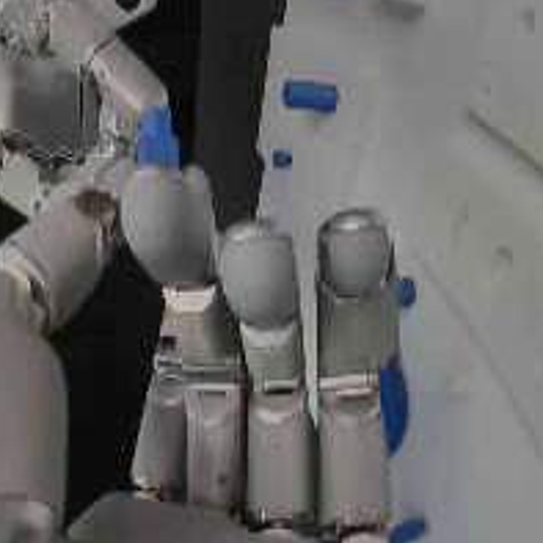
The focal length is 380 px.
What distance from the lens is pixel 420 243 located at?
0.206 metres

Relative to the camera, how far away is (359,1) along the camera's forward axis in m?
0.236

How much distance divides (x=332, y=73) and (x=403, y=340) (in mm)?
147

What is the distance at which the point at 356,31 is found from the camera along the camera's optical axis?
244 millimetres

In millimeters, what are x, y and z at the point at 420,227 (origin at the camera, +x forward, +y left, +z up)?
(205, -82, 19)

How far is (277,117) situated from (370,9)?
5.13 inches

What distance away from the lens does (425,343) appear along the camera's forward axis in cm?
20.8

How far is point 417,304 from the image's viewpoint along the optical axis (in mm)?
213

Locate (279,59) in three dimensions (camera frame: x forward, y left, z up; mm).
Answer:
(324, -15, 150)

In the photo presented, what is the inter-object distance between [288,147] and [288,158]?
1.2 centimetres

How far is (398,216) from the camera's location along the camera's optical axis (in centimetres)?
22.2

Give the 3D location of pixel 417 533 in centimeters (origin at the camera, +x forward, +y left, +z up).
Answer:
(19.5, -9.2, -11.3)

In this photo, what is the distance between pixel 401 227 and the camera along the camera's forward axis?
22.0cm

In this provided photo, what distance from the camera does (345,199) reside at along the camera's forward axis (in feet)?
0.871

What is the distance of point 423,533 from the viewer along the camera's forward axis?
199 mm
